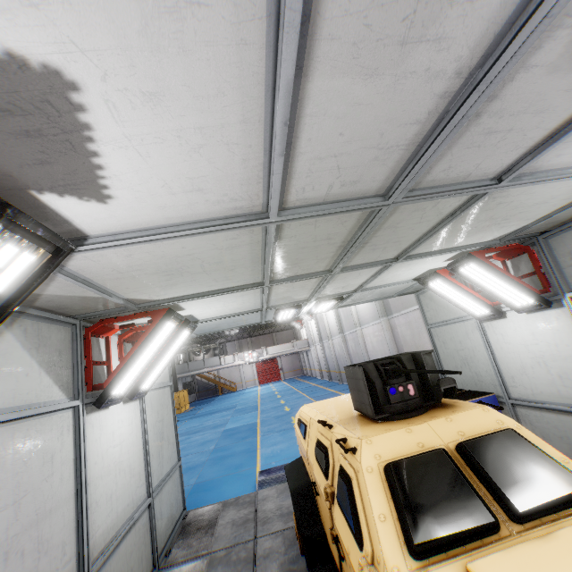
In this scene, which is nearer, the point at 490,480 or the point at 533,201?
the point at 490,480

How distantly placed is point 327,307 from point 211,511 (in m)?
5.41

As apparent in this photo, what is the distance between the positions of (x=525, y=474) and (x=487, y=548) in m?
0.64

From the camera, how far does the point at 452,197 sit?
104 inches

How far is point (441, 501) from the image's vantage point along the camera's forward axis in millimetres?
1943

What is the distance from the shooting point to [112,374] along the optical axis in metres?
3.96

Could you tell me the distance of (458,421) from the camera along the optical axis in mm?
2555

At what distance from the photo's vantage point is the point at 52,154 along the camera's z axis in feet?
4.46

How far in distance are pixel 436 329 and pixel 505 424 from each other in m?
6.15

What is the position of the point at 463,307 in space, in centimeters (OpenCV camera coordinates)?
(393, 48, 633)

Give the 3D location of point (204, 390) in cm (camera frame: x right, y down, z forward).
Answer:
(-1337, 1702, 4675)

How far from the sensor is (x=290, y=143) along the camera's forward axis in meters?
1.62

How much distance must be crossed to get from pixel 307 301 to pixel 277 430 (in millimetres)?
9892

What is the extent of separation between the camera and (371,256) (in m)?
4.17

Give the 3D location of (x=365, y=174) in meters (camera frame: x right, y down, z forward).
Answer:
(0.58, -0.81, 2.09)

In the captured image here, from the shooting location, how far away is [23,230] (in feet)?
5.18

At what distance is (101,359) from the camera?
14.3ft

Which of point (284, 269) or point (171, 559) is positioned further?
point (171, 559)

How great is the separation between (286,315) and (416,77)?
610cm

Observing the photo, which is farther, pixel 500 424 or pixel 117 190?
pixel 500 424

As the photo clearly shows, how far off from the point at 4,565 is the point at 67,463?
98 centimetres

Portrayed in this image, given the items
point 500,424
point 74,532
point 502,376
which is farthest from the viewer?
point 502,376

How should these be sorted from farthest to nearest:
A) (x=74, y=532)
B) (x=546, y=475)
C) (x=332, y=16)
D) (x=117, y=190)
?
(x=74, y=532) > (x=546, y=475) > (x=117, y=190) > (x=332, y=16)
